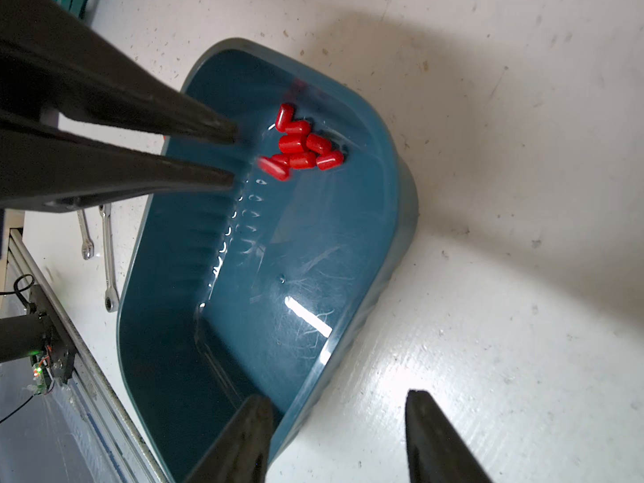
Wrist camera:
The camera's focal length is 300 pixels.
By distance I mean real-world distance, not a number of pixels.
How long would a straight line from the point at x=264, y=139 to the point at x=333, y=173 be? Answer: 6.7 cm
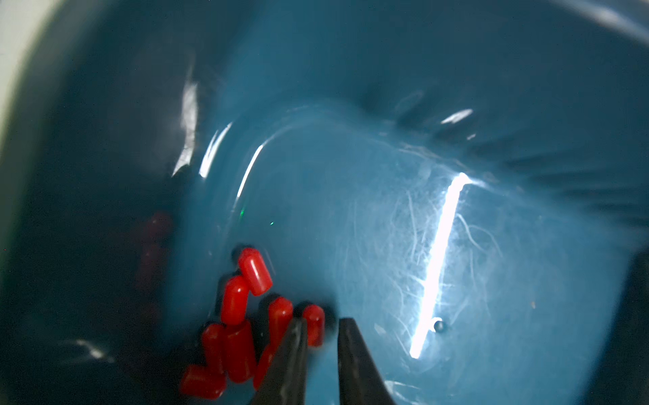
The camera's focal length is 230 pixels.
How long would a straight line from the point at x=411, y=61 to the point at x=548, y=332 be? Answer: 13.9 cm
